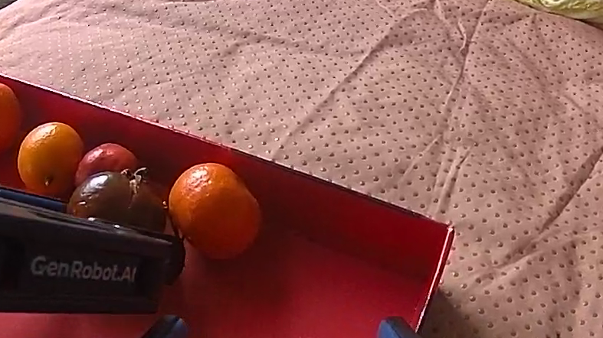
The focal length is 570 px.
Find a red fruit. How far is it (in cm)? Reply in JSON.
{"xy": [106, 156], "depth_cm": 23.7}
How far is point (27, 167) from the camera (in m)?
0.243
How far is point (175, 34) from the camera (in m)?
0.363
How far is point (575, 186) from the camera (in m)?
0.263
